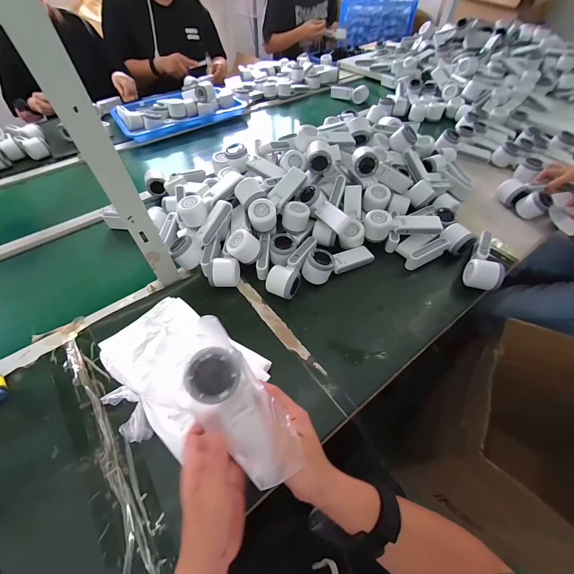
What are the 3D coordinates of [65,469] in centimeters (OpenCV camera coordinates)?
(-31.5, 25.9, 39.1)

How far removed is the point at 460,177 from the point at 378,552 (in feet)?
2.712

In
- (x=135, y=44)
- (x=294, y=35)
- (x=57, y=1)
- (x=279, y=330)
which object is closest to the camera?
(x=279, y=330)

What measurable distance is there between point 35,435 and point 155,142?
0.975m

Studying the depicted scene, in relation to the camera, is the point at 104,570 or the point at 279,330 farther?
the point at 279,330

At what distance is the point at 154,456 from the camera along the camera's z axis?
39.1 cm

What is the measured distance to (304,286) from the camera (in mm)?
583

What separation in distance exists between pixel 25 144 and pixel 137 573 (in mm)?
1178

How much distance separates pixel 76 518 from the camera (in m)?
0.359

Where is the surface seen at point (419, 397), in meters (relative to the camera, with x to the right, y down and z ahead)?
(0.481, 0.400, 0.997)

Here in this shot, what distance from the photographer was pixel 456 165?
76.5 cm

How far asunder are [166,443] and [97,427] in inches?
5.36

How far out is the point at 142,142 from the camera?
3.277 ft

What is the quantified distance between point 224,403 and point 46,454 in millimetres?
318

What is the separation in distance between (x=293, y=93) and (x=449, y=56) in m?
0.685

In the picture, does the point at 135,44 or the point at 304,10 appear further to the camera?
the point at 304,10

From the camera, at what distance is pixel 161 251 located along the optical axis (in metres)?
0.510

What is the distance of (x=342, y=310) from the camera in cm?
55.4

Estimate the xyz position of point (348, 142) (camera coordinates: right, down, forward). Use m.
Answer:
(0.166, -0.394, 0.748)

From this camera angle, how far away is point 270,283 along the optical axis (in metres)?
0.541

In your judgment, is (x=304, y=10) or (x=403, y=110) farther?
(x=304, y=10)

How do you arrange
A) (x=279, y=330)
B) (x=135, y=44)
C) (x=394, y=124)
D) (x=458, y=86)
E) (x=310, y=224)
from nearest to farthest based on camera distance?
(x=279, y=330)
(x=310, y=224)
(x=394, y=124)
(x=458, y=86)
(x=135, y=44)

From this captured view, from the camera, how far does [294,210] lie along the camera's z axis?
0.601 metres
